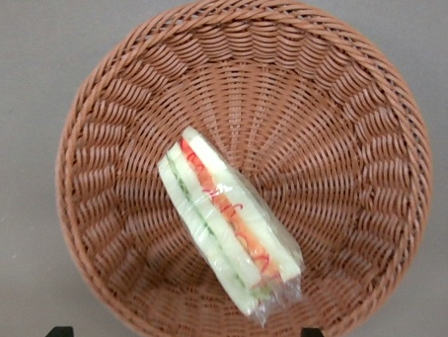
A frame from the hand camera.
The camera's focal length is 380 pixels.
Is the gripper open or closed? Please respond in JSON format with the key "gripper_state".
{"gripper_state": "open"}

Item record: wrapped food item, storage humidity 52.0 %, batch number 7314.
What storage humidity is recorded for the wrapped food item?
52.0 %

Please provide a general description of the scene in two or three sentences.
A sandwich wrapped in clear plastic lies inside a round, reddish-brown wicker basket. The sandwich has white bread with visible red and green layers of filling. The basket rests on a plain grey surface.

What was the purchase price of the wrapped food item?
The photo cannot show this.

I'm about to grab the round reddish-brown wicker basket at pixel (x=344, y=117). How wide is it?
I'd estimate 29.0 centimetres.

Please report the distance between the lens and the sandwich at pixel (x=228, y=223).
Maybe 26.3 centimetres.

